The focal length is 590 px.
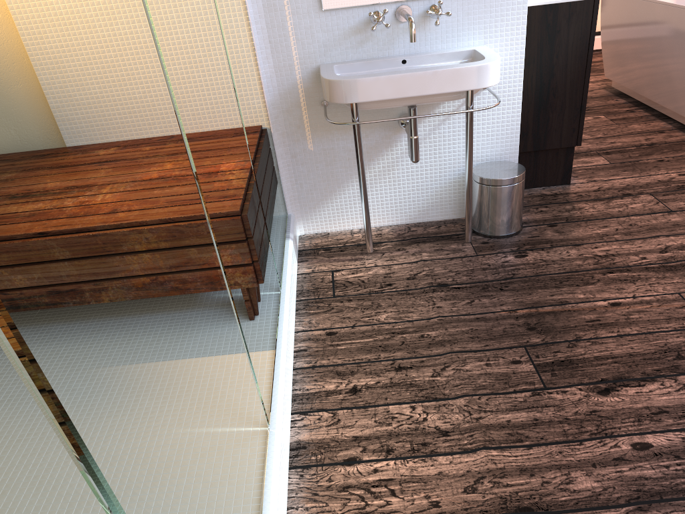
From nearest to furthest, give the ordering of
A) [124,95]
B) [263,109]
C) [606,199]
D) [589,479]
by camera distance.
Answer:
[124,95], [589,479], [263,109], [606,199]

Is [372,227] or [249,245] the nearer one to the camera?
[249,245]

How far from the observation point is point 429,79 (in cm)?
207

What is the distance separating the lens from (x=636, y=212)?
2.64m

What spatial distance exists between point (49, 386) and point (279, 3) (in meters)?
2.06

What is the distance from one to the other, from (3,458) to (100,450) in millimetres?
159

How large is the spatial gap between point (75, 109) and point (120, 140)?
11 centimetres

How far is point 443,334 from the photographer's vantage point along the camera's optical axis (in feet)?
6.62

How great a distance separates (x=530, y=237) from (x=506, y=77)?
26.4 inches

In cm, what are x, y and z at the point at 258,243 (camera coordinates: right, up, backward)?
(-25, 11, -174)

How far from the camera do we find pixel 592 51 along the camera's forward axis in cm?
261

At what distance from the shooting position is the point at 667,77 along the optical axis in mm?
3491

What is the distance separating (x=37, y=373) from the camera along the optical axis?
0.50 m

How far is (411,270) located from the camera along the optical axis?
2.40 metres

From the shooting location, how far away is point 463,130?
99.6 inches

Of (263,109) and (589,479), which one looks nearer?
(589,479)

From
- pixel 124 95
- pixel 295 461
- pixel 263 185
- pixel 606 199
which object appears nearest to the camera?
pixel 124 95

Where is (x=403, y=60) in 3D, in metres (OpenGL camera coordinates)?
(0.24, 0.86, -2.32)

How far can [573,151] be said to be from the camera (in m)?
2.88

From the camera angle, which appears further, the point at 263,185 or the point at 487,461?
the point at 263,185

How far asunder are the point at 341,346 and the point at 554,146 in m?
1.57

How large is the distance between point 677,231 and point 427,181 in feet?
3.45

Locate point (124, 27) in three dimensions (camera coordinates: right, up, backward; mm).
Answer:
(-304, 354, -828)
